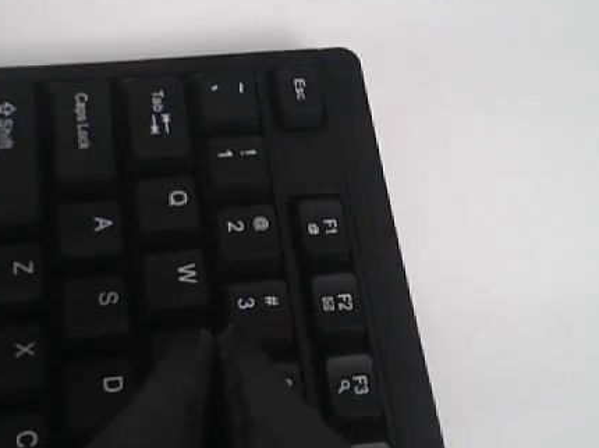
From the wrist camera, does the keyboard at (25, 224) show up left or right of the gripper?
Left
how about the keyboard, up or down from the gripper's centerline in the gripper cam?
Up
How far ahead of the fingertips is the keyboard, measured along the gripper's pointing direction? Measure in cm.
~5.1 cm
